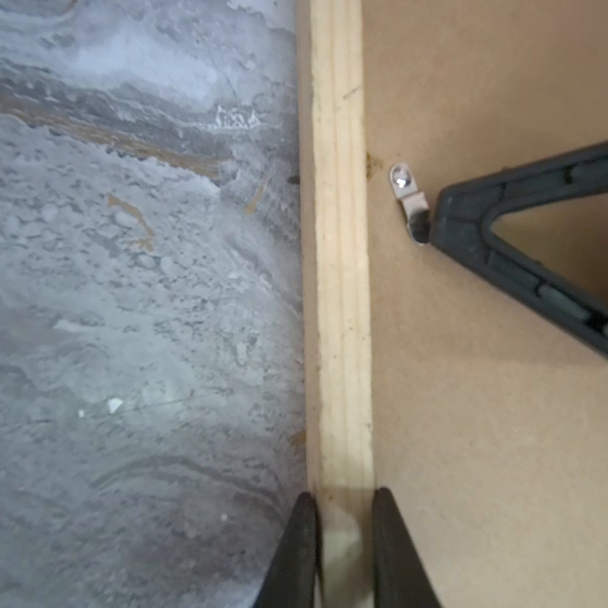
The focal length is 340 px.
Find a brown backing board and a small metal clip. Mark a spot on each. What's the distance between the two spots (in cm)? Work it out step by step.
Brown backing board: at (572, 494), depth: about 11.2 cm
Small metal clip: at (412, 200), depth: about 10.0 cm
Offset in the image plane: about 10.3 cm
Depth offset = 11.2 - 10.0 = 1.2 cm
Distance = sqrt(offset in the image plane^2 + depth offset^2) = sqrt(10.3^2 + 1.2^2) = 10.4 cm
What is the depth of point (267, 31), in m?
0.101
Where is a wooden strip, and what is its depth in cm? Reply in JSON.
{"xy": [328, 20], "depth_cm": 8.1}
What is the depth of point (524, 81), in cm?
10.7
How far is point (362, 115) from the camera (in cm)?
8.2
